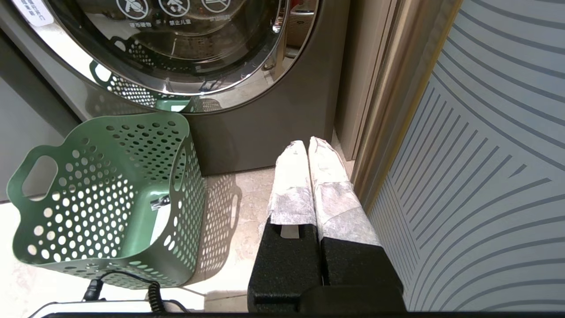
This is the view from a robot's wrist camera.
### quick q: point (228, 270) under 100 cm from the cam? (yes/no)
yes

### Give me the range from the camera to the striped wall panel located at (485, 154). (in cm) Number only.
23

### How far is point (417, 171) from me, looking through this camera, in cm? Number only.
33

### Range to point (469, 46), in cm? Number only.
23

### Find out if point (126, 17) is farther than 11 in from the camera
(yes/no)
yes

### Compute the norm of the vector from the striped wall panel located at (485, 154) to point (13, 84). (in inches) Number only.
35

